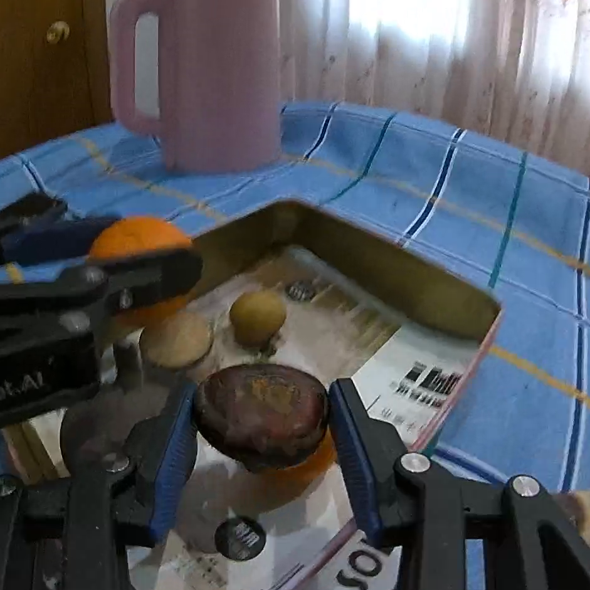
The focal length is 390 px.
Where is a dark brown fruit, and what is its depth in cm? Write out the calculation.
Position in the image: (261, 416)
Edges: (194, 417), (326, 417)
Size in the image = 326 - 194 = 132 px
Actual size ~ 3.6 cm
Distance from the camera = focal length * actual size / size in the image = 390 * 3.6 / 132 = 10.6 cm
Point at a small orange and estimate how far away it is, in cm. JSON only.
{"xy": [132, 234], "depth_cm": 14.0}
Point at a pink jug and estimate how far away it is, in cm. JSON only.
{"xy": [219, 31], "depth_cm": 30.5}
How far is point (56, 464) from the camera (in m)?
0.138
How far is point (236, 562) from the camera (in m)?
0.113
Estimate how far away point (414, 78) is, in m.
1.014
